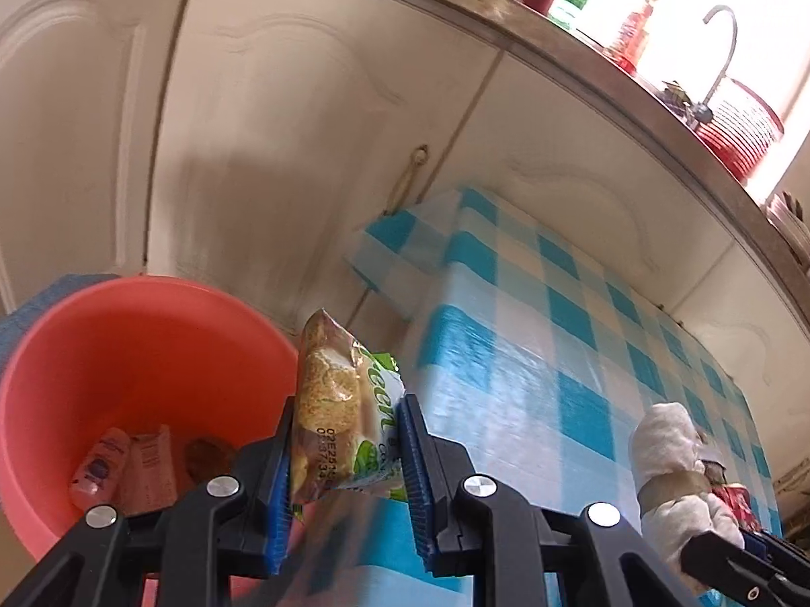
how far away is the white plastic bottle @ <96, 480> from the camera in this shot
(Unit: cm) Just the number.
29.5

